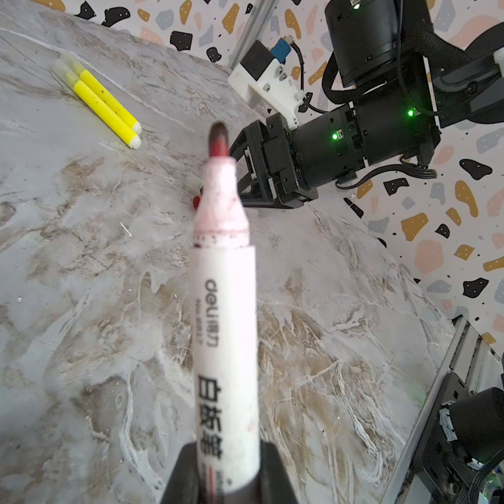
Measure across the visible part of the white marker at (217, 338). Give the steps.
True span ≈ 1.3 cm
Edge pixels: (192, 339), (256, 338)
Span in pixels = sqrt((256 - 192)^2 + (339 - 338)^2) = 64 px
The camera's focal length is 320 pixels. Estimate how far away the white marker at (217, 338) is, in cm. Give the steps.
Depth = focal length * true span / span in pixels = 320 * 1.3 / 64 = 6.5 cm
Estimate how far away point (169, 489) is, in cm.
6.3
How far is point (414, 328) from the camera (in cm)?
49.0
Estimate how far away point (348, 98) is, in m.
0.283
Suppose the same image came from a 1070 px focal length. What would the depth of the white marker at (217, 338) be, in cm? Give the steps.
Depth = focal length * true span / span in pixels = 1070 * 1.3 / 64 = 21.7 cm
